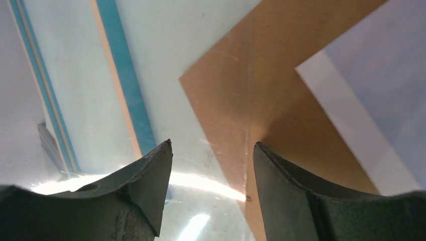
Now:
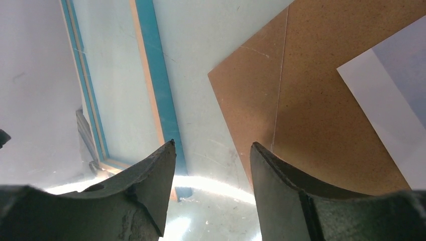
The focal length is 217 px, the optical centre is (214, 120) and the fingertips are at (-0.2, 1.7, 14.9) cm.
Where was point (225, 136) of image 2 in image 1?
[200, 137]
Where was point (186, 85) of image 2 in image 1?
[157, 90]
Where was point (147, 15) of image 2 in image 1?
[112, 23]
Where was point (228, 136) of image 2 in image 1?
[203, 138]
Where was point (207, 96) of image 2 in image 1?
[180, 100]
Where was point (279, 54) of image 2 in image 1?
[245, 57]
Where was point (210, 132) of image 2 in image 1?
[185, 135]
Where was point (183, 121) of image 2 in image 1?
[157, 126]
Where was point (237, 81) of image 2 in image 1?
[208, 83]
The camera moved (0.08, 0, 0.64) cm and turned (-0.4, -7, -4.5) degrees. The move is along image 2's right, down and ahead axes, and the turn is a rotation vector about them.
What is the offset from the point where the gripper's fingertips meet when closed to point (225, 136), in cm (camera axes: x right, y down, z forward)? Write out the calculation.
Match in image 1: (200, 137)
Lens distortion: small
With the camera's turn undone = (200, 137) rotated by (0.4, 7, 4.5) degrees = (225, 135)
Parallax in y = 135 − 136 = -1 px, too small to triangulate
Depth by eye ≈ 18.6 cm
Right of the camera = (x − centre x) × depth ÷ focal length = (225 − 214) × 18.6 ÷ 217 = 0.9 cm
Down from the camera = (y − centre y) × depth ÷ focal length = (136 − 120) × 18.6 ÷ 217 = 1.4 cm
Offset = (right, down, depth) − fingertips = (0.9, 1.4, 18.6) − (-0.2, 1.7, 14.9) = (1.1, -0.3, 3.7) cm
Between the fingers? no
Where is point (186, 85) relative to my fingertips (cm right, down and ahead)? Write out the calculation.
Match in image 1: (157, 90)
Lens distortion: small
With the camera's turn undone = (157, 90) rotated by (0.4, 7, 4.5) degrees = (187, 86)
Parallax in x = 187 − 186 = 1 px, too small to triangulate
Depth by eye ≈ 21.4 cm
Right of the camera = (x − centre x) × depth ÷ focal length = (186 − 214) × 21.4 ÷ 217 = -2.8 cm
Down from the camera = (y − centre y) × depth ÷ focal length = (85 − 120) × 21.4 ÷ 217 = -3.5 cm
Offset = (right, down, depth) − fingertips = (-2.8, -3.5, 21.4) − (-0.2, 1.7, 14.9) = (-2.6, -5.2, 6.5) cm
Between the fingers? no
